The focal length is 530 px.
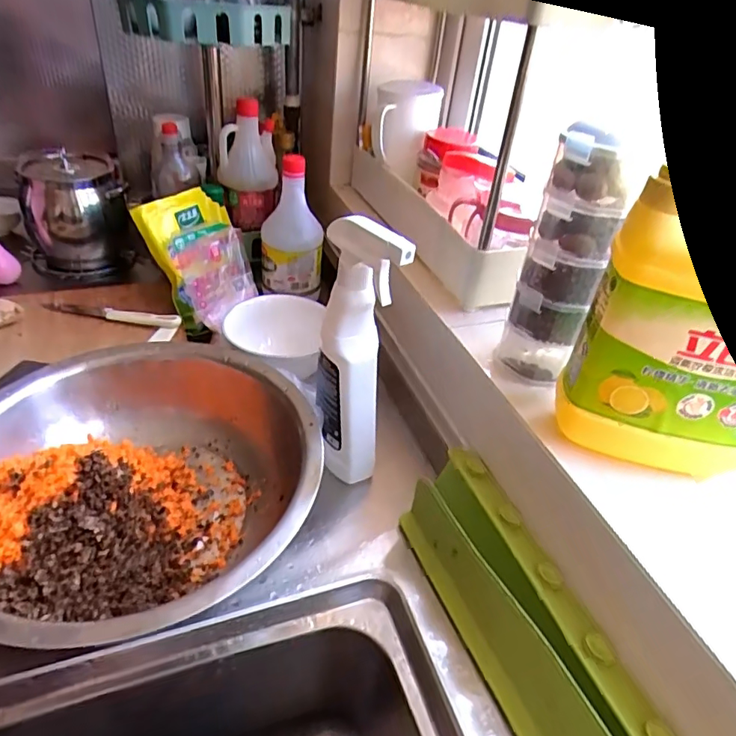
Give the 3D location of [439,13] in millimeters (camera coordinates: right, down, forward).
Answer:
(100, -498, 739)

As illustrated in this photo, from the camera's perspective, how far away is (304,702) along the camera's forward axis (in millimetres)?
514

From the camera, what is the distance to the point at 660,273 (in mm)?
317

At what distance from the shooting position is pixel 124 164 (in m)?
0.986

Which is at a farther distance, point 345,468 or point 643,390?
point 345,468

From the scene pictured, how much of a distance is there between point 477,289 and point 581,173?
0.635ft

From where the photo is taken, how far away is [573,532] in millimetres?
682

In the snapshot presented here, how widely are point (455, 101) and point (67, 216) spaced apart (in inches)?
23.75

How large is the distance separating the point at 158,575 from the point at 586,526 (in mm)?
517

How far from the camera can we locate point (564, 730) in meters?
0.375

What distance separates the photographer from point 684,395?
35.9cm

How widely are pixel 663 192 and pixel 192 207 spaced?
1.883 feet

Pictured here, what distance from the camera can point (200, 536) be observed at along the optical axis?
18.34 inches

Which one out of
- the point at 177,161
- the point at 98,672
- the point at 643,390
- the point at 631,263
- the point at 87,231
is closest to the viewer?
the point at 631,263

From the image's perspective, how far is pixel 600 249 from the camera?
41.1cm

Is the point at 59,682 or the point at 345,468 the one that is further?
the point at 345,468

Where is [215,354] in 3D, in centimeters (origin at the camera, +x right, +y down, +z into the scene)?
(-15.8, -1.4, 54.5)

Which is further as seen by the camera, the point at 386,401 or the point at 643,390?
the point at 386,401

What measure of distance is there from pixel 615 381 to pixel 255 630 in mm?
351

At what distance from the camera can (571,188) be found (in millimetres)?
395

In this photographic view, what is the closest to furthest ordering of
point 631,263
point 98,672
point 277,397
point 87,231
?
1. point 631,263
2. point 98,672
3. point 277,397
4. point 87,231

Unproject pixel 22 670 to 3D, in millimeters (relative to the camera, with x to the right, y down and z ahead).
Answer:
(-255, 223, 389)

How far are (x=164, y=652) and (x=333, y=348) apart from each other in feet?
0.927
